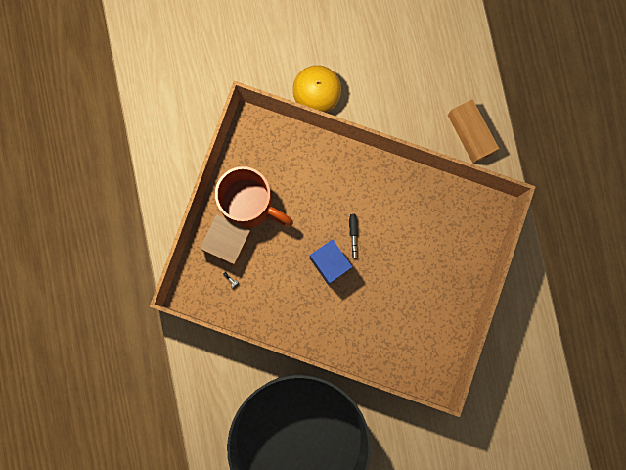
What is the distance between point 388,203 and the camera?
3.956 feet

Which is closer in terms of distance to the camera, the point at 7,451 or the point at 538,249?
the point at 538,249

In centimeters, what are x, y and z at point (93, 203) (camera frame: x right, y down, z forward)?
(-49.5, -7.2, 205.8)

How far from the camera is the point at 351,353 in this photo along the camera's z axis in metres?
1.183

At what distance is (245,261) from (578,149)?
116.0 centimetres

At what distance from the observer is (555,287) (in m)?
2.056

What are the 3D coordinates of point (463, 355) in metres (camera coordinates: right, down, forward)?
(0.195, 0.157, 1.186)

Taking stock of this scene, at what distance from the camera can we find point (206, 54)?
1.226m

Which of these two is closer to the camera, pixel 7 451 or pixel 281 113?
pixel 281 113

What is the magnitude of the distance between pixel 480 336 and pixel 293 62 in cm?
43.7

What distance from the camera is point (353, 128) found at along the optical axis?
115.5cm

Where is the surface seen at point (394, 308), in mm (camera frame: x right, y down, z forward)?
(106, 96, 1191)

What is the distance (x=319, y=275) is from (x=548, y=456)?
376mm

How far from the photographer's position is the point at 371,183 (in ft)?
3.963

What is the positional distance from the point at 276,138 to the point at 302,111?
0.234 ft

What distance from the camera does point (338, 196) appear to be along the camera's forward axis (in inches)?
47.46

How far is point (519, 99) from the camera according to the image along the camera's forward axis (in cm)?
210.2

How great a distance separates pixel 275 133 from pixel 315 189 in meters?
0.092

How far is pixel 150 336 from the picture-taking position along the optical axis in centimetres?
202.8

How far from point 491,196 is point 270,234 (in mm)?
297
